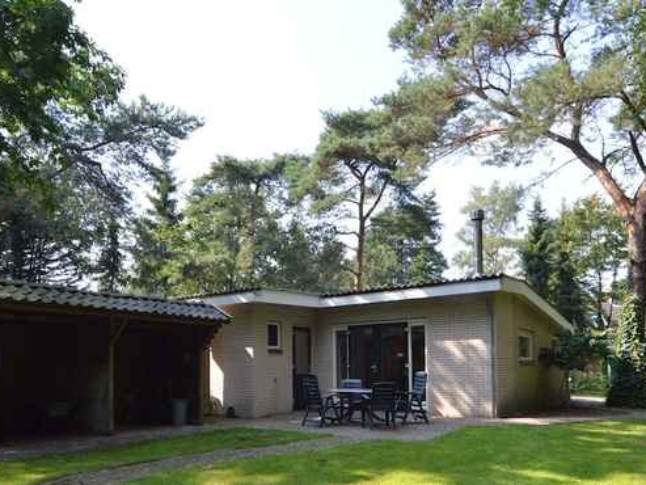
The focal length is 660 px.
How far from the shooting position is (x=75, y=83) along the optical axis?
10.6 m

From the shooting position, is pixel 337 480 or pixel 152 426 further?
pixel 152 426

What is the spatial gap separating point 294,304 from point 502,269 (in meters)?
29.9

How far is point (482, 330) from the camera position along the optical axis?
12.8 metres

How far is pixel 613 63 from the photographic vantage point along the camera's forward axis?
1466 centimetres

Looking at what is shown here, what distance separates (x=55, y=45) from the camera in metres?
8.65

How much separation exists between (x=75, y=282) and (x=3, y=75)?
1578 centimetres

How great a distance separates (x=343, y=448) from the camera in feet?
28.5

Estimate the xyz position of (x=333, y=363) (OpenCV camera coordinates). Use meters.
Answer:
(0.24, 2.77, 14.98)

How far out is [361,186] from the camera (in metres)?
27.4

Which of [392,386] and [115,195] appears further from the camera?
[115,195]

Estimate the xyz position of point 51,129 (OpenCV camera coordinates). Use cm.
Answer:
(-392, -164, 945)

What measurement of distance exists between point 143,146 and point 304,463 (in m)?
16.4

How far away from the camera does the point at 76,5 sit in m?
9.37

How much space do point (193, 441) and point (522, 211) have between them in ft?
46.2

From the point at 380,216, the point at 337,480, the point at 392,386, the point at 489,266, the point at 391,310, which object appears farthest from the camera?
the point at 489,266

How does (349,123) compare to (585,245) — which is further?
(585,245)

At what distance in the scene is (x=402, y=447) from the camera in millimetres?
8739

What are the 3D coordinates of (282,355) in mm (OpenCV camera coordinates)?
(-896, 2499, 14460)

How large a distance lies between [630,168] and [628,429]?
10014 millimetres

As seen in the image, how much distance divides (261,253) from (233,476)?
2333 cm

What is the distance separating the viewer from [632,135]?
17.7m

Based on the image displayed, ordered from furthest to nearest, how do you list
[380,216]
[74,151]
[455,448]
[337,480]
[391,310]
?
[380,216]
[74,151]
[391,310]
[455,448]
[337,480]
